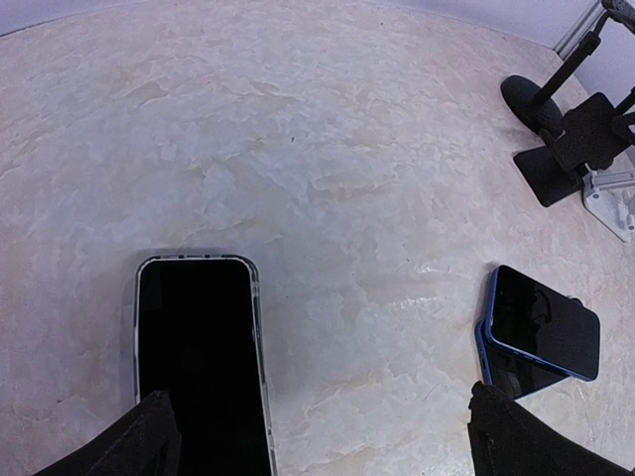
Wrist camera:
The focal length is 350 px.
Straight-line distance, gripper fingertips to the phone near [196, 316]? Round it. approximately 5 in
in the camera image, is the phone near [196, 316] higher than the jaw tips yes
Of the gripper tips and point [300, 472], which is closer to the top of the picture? the gripper tips
